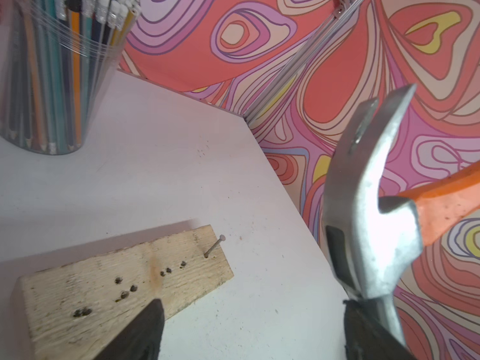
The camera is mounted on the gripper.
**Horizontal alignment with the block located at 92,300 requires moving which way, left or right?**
Left

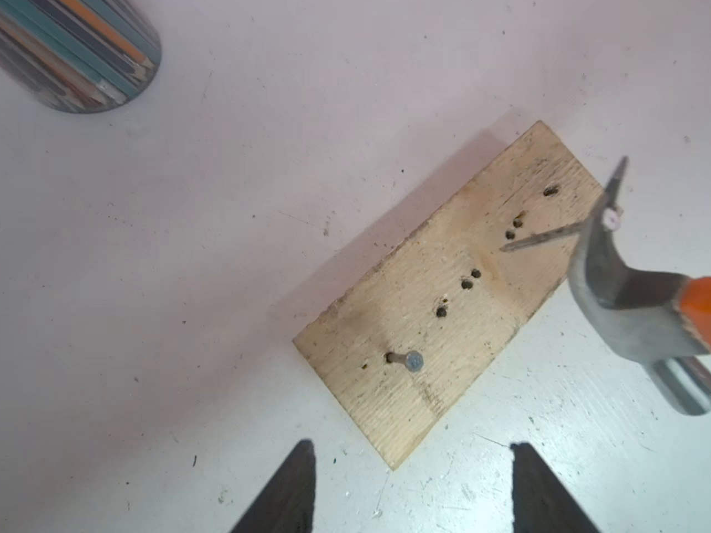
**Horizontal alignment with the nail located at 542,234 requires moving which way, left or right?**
Right

